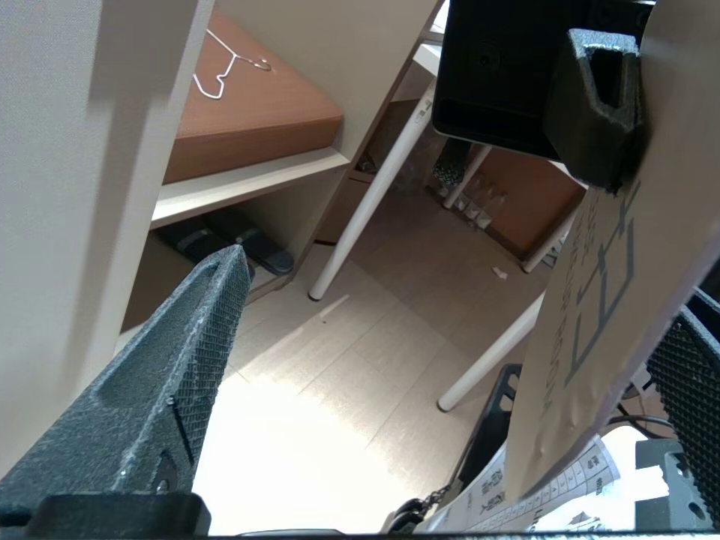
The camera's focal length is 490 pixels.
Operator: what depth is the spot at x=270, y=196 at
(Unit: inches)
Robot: Roughly 50.1 inches
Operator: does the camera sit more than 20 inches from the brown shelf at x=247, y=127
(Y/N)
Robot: Y
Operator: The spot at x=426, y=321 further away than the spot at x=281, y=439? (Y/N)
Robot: Y
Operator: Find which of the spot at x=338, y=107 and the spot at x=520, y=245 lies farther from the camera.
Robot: The spot at x=520, y=245
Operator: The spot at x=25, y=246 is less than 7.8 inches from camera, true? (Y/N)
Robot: N
